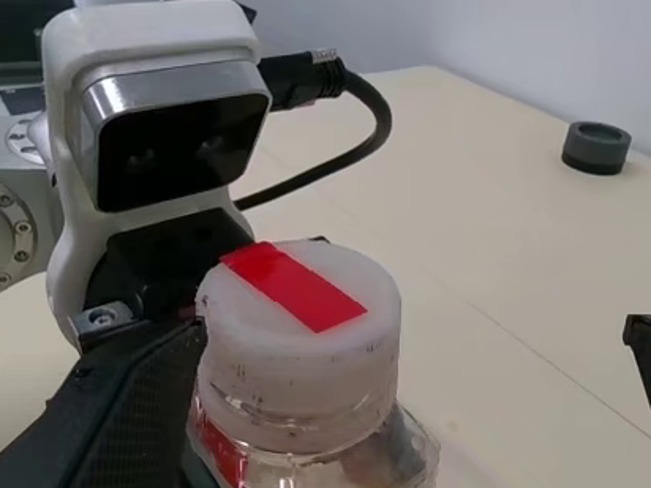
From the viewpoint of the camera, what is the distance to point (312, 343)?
118 mm

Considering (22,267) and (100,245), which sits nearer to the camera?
(100,245)

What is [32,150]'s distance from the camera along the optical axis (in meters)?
0.230

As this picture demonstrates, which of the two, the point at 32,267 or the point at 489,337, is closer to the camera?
the point at 32,267

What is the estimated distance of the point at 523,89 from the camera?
0.821m

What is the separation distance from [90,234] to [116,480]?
119mm

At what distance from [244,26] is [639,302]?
383 millimetres

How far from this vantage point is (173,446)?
3.37 inches

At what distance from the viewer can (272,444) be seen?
127 mm

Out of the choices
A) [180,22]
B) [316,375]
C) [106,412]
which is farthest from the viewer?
[180,22]

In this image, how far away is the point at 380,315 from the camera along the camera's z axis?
0.411 ft

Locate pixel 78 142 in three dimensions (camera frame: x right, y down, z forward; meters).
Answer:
(-0.057, -0.023, 0.149)

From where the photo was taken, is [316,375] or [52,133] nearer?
[316,375]

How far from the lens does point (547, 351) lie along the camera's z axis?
0.380m

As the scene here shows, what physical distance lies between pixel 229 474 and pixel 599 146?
595 millimetres

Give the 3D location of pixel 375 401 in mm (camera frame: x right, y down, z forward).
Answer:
(11, 33, 129)

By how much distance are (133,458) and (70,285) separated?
0.126 metres

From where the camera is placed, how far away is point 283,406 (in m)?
0.122

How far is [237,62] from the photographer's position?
150 millimetres

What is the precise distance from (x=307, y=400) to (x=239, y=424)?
0.017m

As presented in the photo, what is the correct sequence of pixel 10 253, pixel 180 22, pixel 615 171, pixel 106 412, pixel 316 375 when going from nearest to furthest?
pixel 106 412
pixel 316 375
pixel 180 22
pixel 10 253
pixel 615 171

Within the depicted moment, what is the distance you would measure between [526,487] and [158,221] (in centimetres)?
21.9

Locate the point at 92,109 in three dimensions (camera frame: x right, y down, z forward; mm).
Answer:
(-49, -28, 136)
